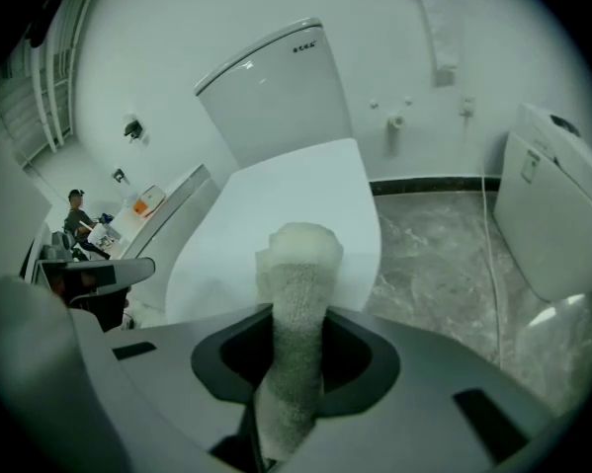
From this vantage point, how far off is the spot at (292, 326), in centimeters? 8.0 cm
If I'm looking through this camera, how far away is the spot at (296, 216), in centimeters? 21.2 cm
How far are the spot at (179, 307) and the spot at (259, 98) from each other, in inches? 18.1 in
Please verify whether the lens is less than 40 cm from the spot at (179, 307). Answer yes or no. yes
